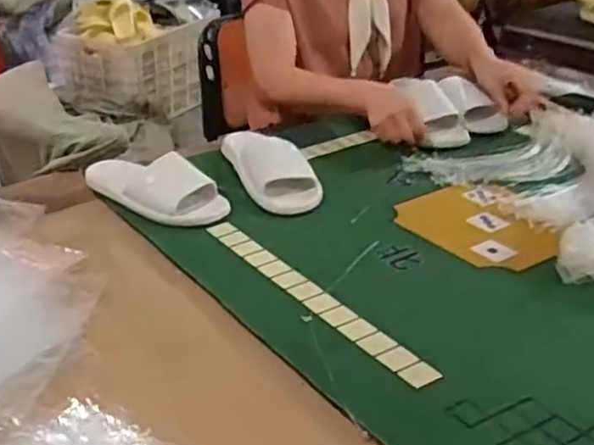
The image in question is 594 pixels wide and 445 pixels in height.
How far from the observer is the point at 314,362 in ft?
2.495

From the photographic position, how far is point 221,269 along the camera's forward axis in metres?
0.917

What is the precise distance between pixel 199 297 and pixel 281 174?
0.315 metres

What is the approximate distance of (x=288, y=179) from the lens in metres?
1.096

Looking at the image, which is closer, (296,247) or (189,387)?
(189,387)

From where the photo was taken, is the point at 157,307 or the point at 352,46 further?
the point at 352,46

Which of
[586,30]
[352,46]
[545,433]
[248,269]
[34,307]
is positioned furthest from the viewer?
[586,30]

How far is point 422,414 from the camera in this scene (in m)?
0.715

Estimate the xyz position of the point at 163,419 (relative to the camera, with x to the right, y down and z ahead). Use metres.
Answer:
(-0.136, 0.203, 0.682)

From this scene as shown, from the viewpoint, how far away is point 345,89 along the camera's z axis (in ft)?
4.294

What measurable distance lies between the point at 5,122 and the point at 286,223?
2.120ft

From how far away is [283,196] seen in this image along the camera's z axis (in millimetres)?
1081

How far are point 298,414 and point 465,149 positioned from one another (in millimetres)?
711

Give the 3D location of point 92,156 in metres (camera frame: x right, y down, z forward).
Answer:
(-0.355, -0.117, 1.163)

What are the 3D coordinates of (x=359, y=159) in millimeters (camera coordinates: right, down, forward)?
(101, -107, 1258)

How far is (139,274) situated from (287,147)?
35.7 cm

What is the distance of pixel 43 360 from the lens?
2.333 ft

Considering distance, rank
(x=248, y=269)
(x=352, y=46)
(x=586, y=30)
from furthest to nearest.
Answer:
(x=586, y=30)
(x=352, y=46)
(x=248, y=269)

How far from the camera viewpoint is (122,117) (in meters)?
2.828

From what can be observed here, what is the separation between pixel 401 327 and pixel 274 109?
2.833 feet

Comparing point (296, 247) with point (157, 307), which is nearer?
point (157, 307)

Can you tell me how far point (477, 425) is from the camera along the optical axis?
693mm

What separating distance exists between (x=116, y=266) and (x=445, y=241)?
0.470 meters
